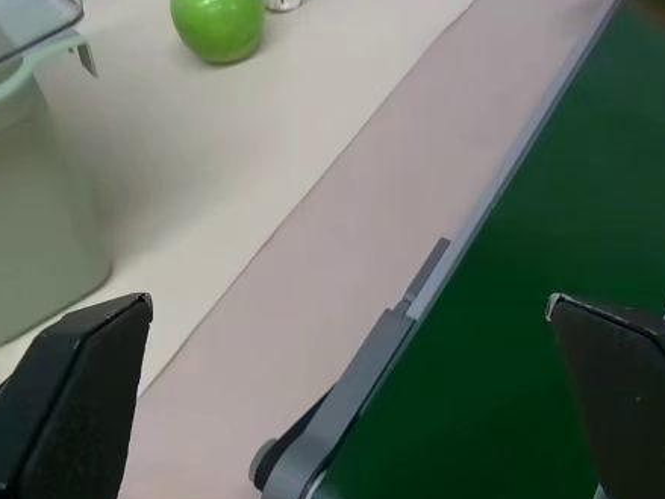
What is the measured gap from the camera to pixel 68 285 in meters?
0.339

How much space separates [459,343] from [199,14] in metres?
0.353

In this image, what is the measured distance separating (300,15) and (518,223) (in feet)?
1.179

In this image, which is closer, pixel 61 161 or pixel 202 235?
pixel 61 161

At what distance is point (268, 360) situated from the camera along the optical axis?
311 millimetres

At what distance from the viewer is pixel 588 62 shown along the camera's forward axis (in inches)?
12.99

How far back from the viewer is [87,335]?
0.075 m

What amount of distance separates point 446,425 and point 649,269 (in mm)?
105

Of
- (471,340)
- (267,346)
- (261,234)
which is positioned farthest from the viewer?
(261,234)

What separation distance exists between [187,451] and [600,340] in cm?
23.9

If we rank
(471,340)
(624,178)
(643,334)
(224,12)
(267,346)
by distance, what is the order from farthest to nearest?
(224,12) > (267,346) > (624,178) > (471,340) > (643,334)

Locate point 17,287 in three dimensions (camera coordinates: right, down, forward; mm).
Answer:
(-174, 21, 319)

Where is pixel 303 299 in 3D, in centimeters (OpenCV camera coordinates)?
(-1.6, 2.8, 33.6)

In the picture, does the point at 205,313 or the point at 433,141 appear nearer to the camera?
the point at 205,313

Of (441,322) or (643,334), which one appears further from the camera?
(441,322)

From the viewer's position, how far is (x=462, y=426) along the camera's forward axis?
0.689ft

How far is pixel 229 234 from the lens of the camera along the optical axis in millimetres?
379

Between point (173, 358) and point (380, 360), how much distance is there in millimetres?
141

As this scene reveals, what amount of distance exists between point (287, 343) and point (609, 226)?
16.4 centimetres

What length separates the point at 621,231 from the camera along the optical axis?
254 mm

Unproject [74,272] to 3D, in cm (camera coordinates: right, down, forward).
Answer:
(-14.9, 1.3, 33.7)

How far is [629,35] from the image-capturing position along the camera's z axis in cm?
34.0

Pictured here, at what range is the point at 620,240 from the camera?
252 mm
